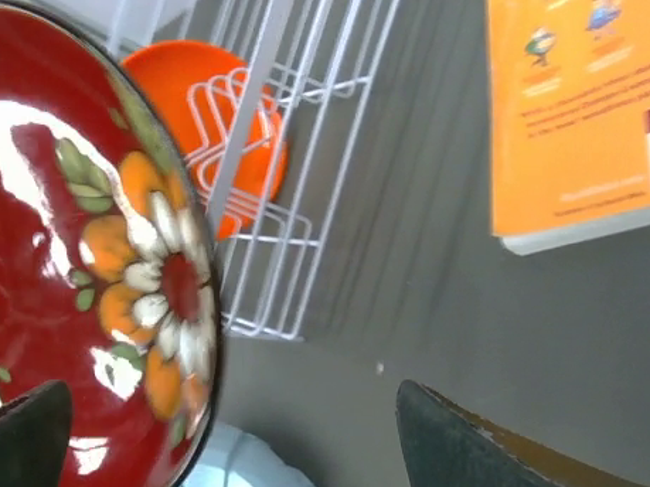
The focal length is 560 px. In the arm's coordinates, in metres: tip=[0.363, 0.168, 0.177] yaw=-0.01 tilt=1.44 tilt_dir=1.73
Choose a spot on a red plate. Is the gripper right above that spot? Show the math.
Red plate: pixel (50, 255)
Going straight down, the gripper lands at: (233, 391)
Offset right in the image: about -0.038 m
Offset up in the image: about 0.045 m
Image right, in the arm's axes = (cos(yaw), sin(yaw)) = (cos(-0.01), sin(-0.01)) = (1.000, -0.010)
Image up, in the arm's axes = (-sin(yaw), cos(yaw)) = (0.010, 1.000)
Move = offset right * image right + offset up * image up = -0.038 * (1.000, -0.010) + 0.045 * (0.010, 1.000) = (-0.038, 0.045) m
Goal = tip + move = (0.363, 0.168) + (-0.038, 0.045) = (0.325, 0.213) m
Length of the move = sqrt((-0.038)^2 + 0.045^2) = 0.059 m
Lined up (within 0.02 m)? 0.059 >= 0.02, so no
